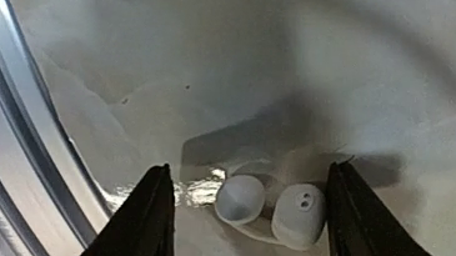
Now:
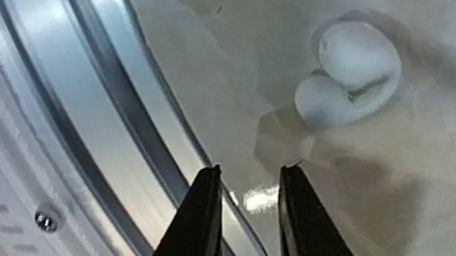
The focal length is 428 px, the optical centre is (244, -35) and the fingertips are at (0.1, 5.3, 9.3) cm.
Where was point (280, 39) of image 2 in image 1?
[183, 136]
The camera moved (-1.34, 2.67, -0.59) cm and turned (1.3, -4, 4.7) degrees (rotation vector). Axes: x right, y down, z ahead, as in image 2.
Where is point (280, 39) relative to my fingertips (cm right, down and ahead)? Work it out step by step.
In image 1: (183, 136)
Lens distortion: too large to triangulate
Estimated depth ≈ 10.4 cm
Right of the camera = (x - centre x) · depth / focal length = (280 - 244) · 10.4 / 428 = 0.9 cm
Down from the camera = (y - centre y) · depth / focal length = (39 - (-35)) · 10.4 / 428 = 1.8 cm
From the fingertips = (right, down, depth) - fingertips = (0.9, 1.8, 10.4) - (0.1, 5.3, 9.3) = (0.8, -3.5, 1.1) cm
Would the fingertips close on that exact spot? no
